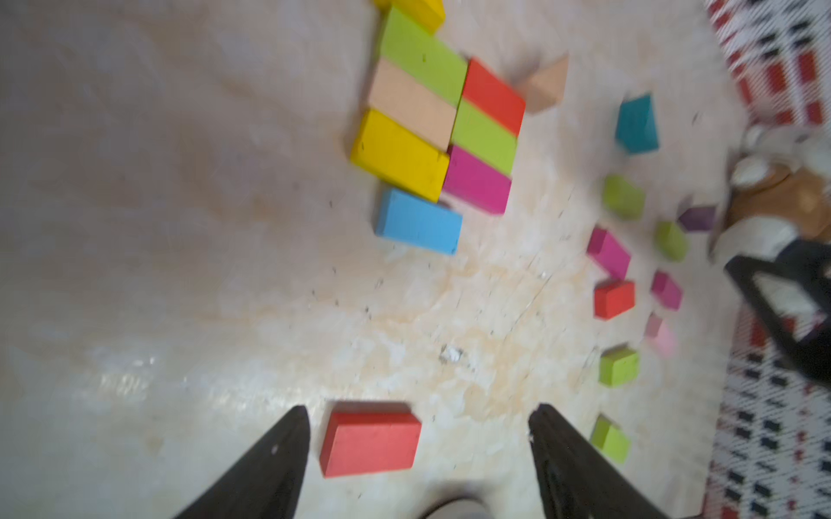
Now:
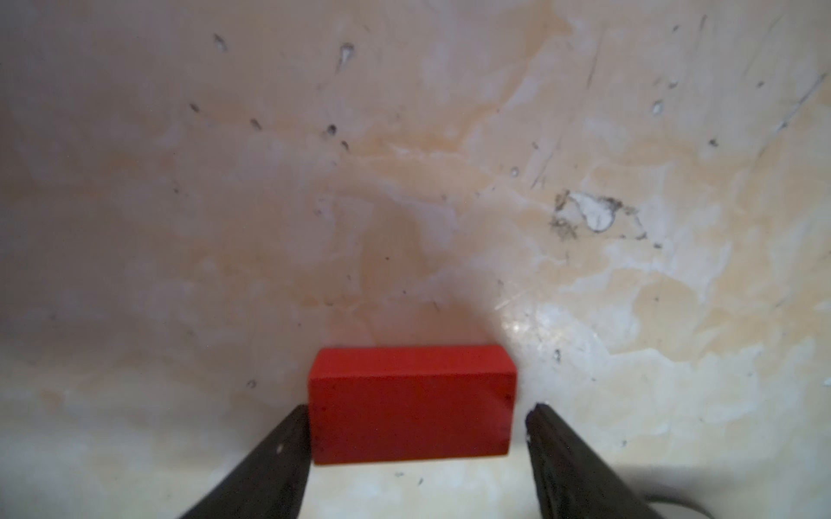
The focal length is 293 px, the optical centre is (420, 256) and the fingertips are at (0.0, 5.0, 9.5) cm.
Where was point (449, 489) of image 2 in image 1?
[372, 500]
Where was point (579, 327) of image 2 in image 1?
[443, 404]
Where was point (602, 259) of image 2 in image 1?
[454, 374]
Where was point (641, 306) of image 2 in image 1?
[466, 396]
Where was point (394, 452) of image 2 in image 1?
[364, 467]
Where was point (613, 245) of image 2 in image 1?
[458, 368]
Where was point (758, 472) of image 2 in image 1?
[504, 481]
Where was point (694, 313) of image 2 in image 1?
[484, 400]
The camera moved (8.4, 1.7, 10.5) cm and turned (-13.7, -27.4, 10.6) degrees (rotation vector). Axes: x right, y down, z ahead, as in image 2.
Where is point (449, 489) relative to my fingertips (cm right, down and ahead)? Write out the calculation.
Match in image 1: (372, 500)
Lens distortion: small
With the camera's turn undone = (372, 500) rotated by (13.7, 27.4, -10.6) degrees = (549, 402)
Parallax in x = 549 − 449 = 100 px
Pixels from centre = 549 − 420 = 129 px
Depth = (focal length × move right − pixels from centre × move ahead) ÷ parallax = (293 × 8.4 − 129 × 10.5) ÷ 100 = (2461.2 − 1354.5) ÷ 100 = 1106.7 ÷ 100 = 11.1 cm
Right of the camera ≈ 1.1 cm
Down from the camera ≈ 8.3 cm
From the fingertips = (right, down, depth) − fingertips = (1.1, 8.3, 11.1) − (0.0, 5.0, 9.5) = (1.1, 3.3, 1.6) cm
Would the fingertips close on that exact spot? no
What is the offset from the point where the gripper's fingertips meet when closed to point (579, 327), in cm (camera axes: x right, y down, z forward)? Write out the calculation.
Match in image 1: (443, 404)
Lens distortion: small
With the camera's turn undone = (443, 404) rotated by (13.7, 27.4, -10.6) degrees = (617, 321)
Parallax in x = 617 − 579 = 38 px
Pixels from centre = 617 − 420 = 197 px
Depth = (focal length × move right − pixels from centre × move ahead) ÷ parallax = (293 × 8.4 − 197 × 10.5) ÷ 38 = (2461.2 − 2068.5) ÷ 38 = 392.7 ÷ 38 = 10.3 cm
Right of the camera ≈ 5.6 cm
Down from the camera ≈ 2.3 cm
From the fingertips = (right, down, depth) − fingertips = (5.6, 2.3, 10.3) − (0.0, 5.0, 9.5) = (5.6, -2.7, 0.8) cm
Would the fingertips close on that exact spot? no
